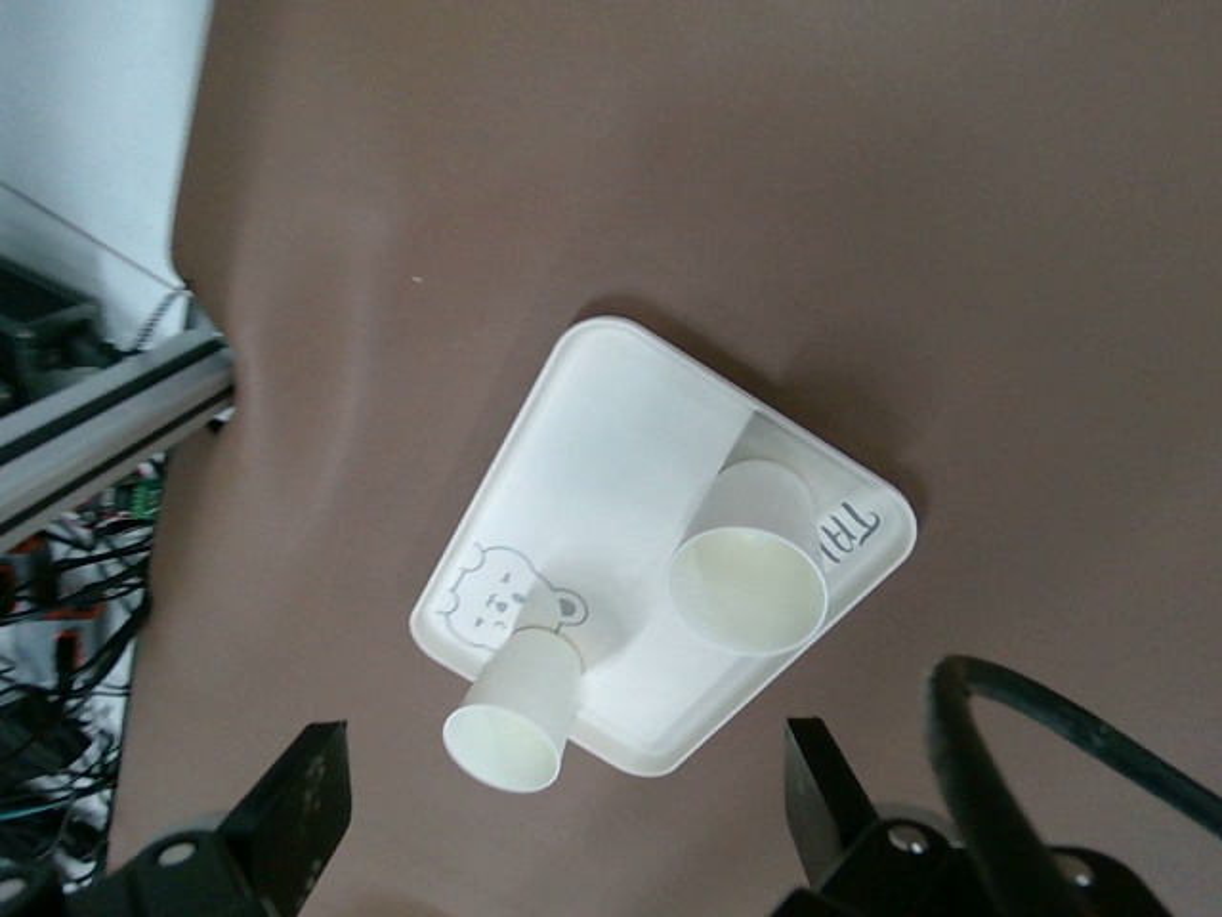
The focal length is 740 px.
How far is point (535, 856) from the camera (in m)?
0.659
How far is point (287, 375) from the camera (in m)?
0.458
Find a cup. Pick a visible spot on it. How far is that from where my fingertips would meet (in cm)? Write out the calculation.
Where the fingertips would meet: pixel (566, 730), depth ≈ 16.4 cm
Cup: pixel (745, 577), depth ≈ 37.0 cm
Forward = object depth - fingertip depth = 37.0 - 16.4 = 20.6 cm
Right of the fingertips ≈ 7.6 cm
Down from the fingertips ≈ -0.2 cm
Straight-line distance = √(forward² + right² + down²) = √(20.6² + 7.6² + (-0.2)²) = 22.0 cm
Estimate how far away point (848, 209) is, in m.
0.332
